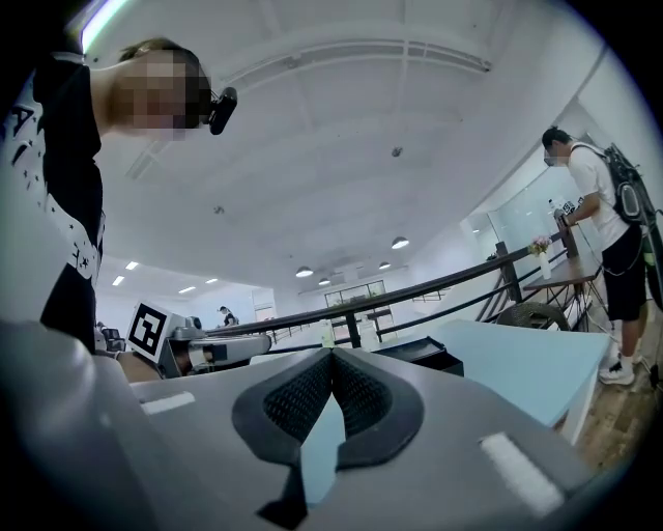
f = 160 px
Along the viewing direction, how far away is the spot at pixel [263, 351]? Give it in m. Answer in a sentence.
The spot at pixel [263, 351] sits 0.18 m from the camera.
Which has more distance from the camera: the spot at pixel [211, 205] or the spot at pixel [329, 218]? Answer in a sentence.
Out of the spot at pixel [329, 218] and the spot at pixel [211, 205], the one further from the camera is the spot at pixel [329, 218].
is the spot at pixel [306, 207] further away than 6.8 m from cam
no
